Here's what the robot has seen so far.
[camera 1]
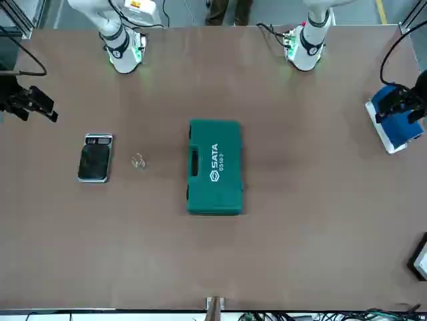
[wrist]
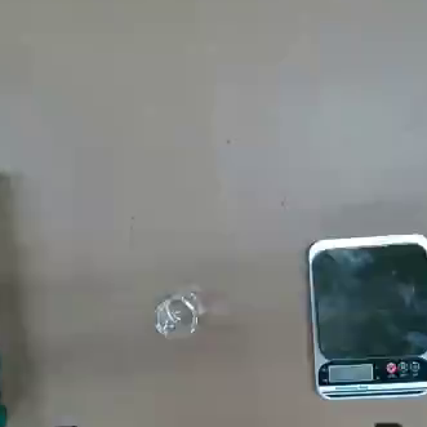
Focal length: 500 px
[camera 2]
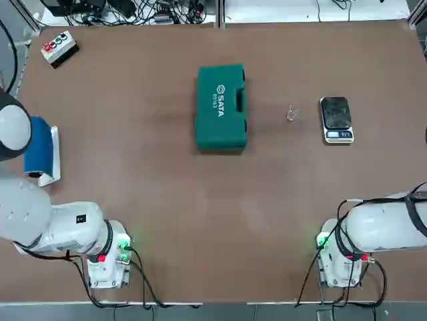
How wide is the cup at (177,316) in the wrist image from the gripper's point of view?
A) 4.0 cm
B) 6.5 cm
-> B
